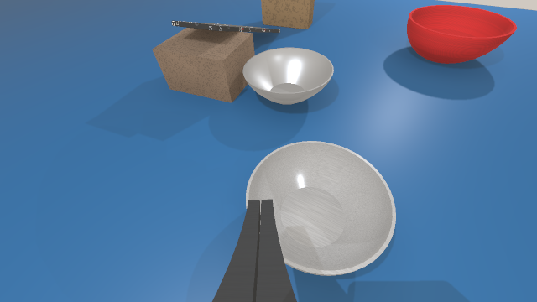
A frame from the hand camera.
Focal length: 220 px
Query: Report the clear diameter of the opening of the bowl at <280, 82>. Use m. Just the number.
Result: 0.100
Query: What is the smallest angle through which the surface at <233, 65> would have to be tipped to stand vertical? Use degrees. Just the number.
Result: 0
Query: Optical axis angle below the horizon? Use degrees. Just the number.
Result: 49
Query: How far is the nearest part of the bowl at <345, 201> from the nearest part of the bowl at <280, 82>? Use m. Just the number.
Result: 0.064
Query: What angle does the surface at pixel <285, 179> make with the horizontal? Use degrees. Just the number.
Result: 45
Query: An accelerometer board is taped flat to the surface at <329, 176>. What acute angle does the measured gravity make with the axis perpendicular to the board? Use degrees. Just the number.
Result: 45
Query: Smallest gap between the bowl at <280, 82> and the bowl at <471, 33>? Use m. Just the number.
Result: 0.135
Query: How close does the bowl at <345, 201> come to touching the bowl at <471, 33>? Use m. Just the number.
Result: 0.224
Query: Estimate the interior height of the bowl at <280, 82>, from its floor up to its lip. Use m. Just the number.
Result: 0.034
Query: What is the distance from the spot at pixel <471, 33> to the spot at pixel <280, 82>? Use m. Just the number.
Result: 0.294
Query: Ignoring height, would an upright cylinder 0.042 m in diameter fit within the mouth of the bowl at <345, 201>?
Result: Yes
